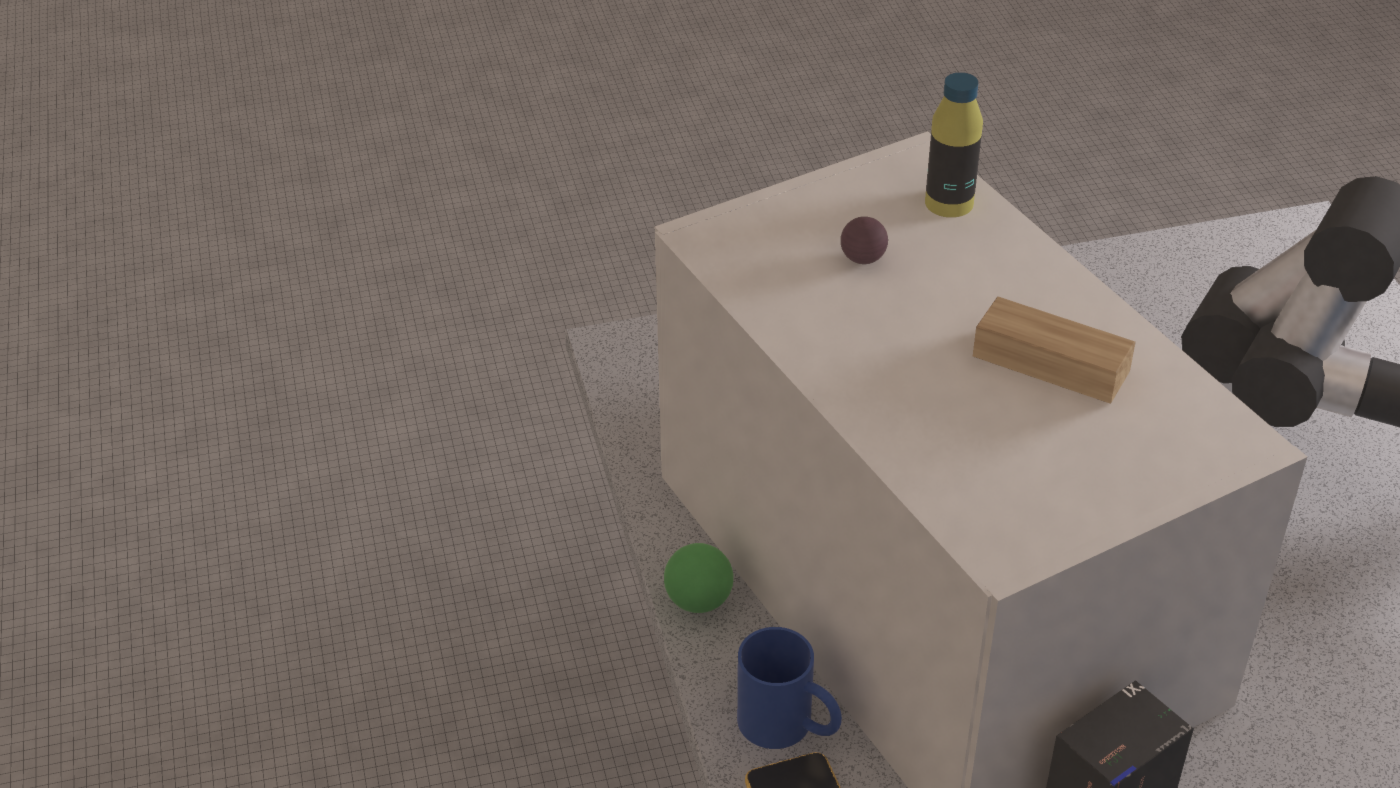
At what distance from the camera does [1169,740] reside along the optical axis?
4.966 ft

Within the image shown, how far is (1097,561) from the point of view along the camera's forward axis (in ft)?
4.73

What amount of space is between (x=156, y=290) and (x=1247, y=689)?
2.27 metres

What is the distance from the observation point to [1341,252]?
1.75 metres

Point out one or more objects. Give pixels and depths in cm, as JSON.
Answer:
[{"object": "mug", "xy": [779, 703], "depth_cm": 165.0}]

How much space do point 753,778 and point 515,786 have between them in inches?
39.47

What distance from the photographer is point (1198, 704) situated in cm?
168.6

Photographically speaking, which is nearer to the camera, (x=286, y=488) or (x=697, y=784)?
(x=697, y=784)

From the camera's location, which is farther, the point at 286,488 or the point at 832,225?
the point at 286,488

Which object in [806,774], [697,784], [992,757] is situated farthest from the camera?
[697,784]

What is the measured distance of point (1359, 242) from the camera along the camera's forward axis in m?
1.74

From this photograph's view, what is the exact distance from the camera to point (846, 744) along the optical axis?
66.83 inches

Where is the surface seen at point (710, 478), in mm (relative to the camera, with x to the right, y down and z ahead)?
(10, 82, 1830)

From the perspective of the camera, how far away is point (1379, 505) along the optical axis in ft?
6.28

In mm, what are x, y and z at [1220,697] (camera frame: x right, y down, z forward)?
(469, 273, 1700)

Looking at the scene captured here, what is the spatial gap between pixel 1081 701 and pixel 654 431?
0.61m

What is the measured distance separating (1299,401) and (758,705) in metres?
0.61

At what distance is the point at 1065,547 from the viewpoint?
144.2 centimetres
